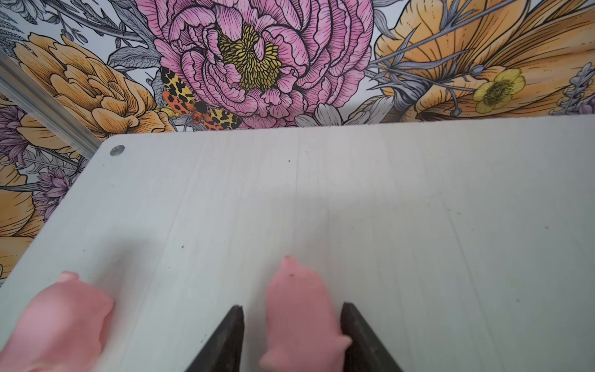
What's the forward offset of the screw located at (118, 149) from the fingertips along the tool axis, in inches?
4.6 in from the fingertips.

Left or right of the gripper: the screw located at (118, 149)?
The answer is left.

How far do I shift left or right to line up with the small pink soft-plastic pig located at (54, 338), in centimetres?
Looks like 9.7 cm to the left.

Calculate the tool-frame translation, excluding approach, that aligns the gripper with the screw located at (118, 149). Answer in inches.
Move 5.8 in to the left and 1.6 in up.

